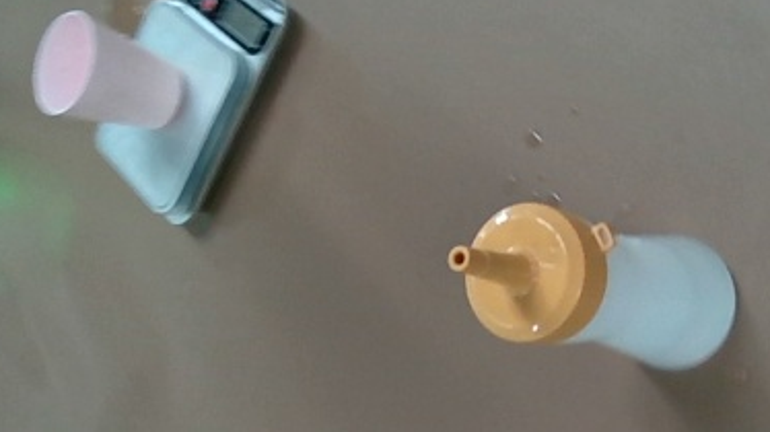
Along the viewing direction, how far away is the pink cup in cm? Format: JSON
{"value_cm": 56.0}
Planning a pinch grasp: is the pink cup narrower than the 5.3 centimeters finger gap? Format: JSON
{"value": false}
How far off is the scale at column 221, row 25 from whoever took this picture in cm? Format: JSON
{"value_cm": 63.9}
